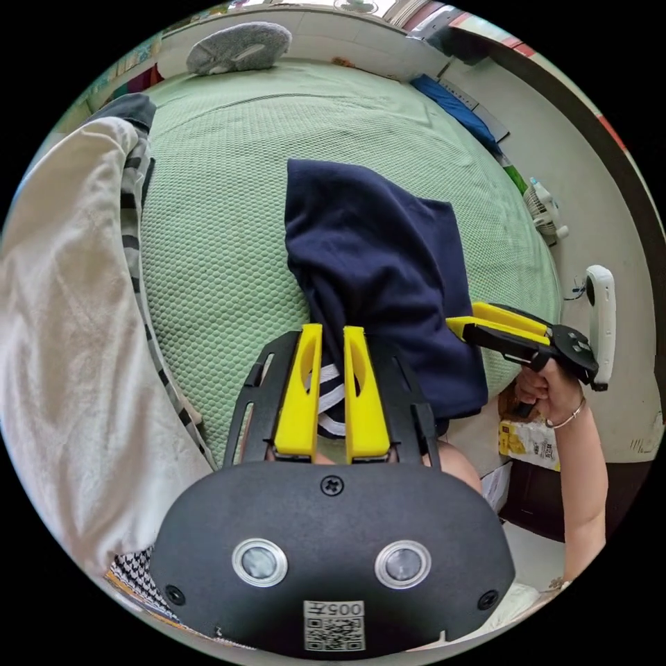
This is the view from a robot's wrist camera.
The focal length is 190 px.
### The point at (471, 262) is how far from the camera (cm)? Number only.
30.3

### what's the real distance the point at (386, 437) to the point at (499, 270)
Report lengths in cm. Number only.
47.9

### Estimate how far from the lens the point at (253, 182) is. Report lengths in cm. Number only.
21.2

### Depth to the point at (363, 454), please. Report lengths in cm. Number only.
6.3

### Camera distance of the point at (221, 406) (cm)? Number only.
19.2

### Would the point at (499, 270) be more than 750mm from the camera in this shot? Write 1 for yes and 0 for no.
0

